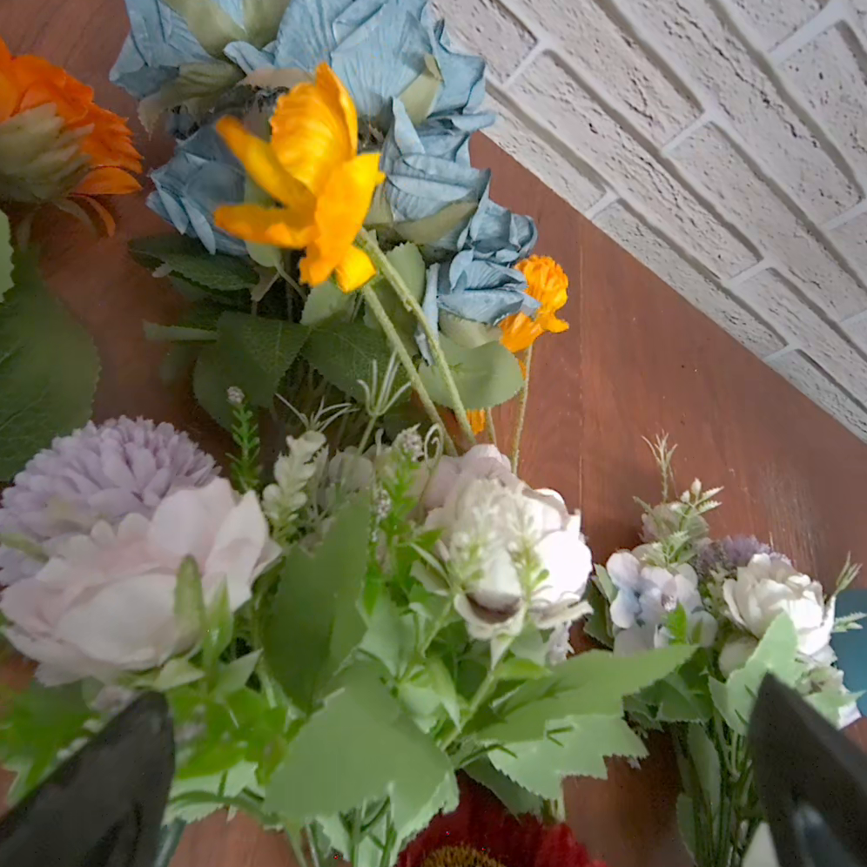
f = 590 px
> Under the convention that brightness falls off with distance from the lens in a depth image, which object shows up more dimly, the red daisy or the white bloom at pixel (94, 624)?
the red daisy
> Of the two ends of the x-interval covering the white bloom and the red daisy, which, right or left, is set by the red daisy?
right
> Coming at the red daisy from the same side as the white bloom: is that the left or right in the camera image?
left
